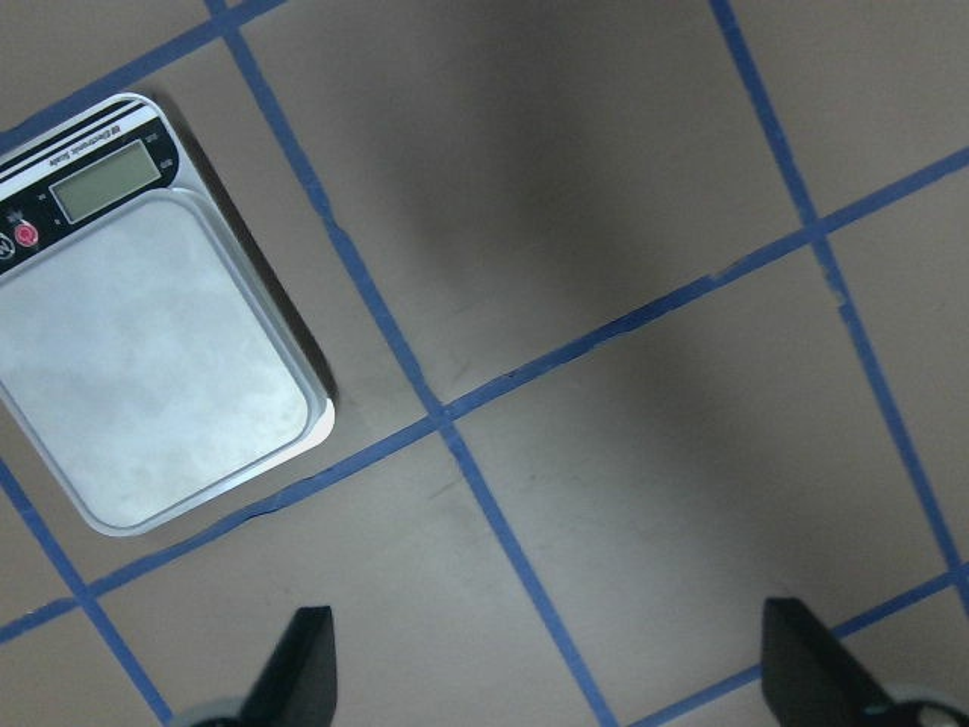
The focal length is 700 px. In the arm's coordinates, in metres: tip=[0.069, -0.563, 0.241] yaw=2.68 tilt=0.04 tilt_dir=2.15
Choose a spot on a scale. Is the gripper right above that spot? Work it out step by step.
Scale: pixel (153, 318)
Going straight down, the gripper lands at: (496, 407)
Offset right in the picture ≈ -0.174 m
Offset up in the picture ≈ 0.058 m
Picture right, in the arm's axes = (cos(yaw), sin(yaw)) = (cos(2.68), sin(2.68)) = (-0.895, 0.445)
Picture up, in the arm's axes = (-sin(yaw), cos(yaw)) = (-0.445, -0.895)
Move = offset right · picture right + offset up · picture up = -0.174 · (-0.895, 0.445) + 0.058 · (-0.445, -0.895) = (0.130, -0.129) m
Goal = tip + move = (0.069, -0.563) + (0.130, -0.129) = (0.199, -0.692) m
Distance to move = √(0.130² + (-0.129)²) = 0.183 m
Lined up (within 0.02 m)? 0.183 ≥ 0.02, so no
